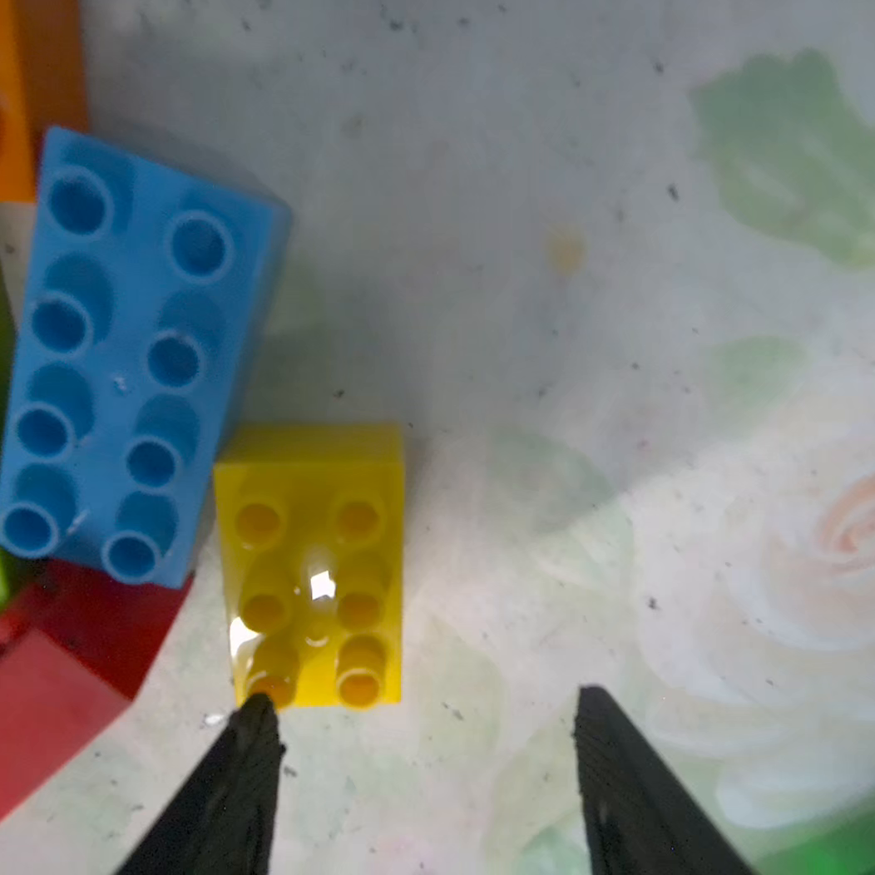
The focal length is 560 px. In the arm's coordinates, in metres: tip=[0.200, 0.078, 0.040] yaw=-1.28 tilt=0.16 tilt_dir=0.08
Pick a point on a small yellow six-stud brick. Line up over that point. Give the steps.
Small yellow six-stud brick: pixel (312, 569)
Where the gripper would land: (412, 588)
Error right in the image ≈ -0.019 m
Error up in the image ≈ 0.018 m
Image right, in the arm's axes = (cos(yaw), sin(yaw)) = (cos(-1.28), sin(-1.28)) = (0.287, -0.958)
Image up, in the arm's axes = (-sin(yaw), cos(yaw)) = (0.958, 0.287)
Move = error right × image right + error up × image up = -0.019 × (0.287, -0.958) + 0.018 × (0.958, 0.287) = (0.012, 0.023) m
Target = tip + move = (0.200, 0.078) + (0.012, 0.023) = (0.212, 0.101) m
Length of the move = √(0.012² + 0.023²) = 0.026 m
Lined up before the move (within 0.02 m)? 0.026 ≥ 0.02, so no
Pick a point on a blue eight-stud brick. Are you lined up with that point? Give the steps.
Blue eight-stud brick: pixel (133, 361)
Where the gripper would land: (412, 588)
Error right in the image ≈ -0.045 m
Error up in the image ≈ 0.054 m
Image right, in the arm's axes = (cos(yaw), sin(yaw)) = (cos(-1.28), sin(-1.28)) = (0.287, -0.958)
Image up, in the arm's axes = (-sin(yaw), cos(yaw)) = (0.958, 0.287)
Move = error right × image right + error up × image up = -0.045 × (0.287, -0.958) + 0.054 × (0.958, 0.287) = (0.039, 0.059) m
Target = tip + move = (0.200, 0.078) + (0.039, 0.059) = (0.239, 0.137) m
Length of the move = √(0.039² + 0.059²) = 0.071 m
Lined up (within 0.02 m)? 0.071 ≥ 0.02, so no
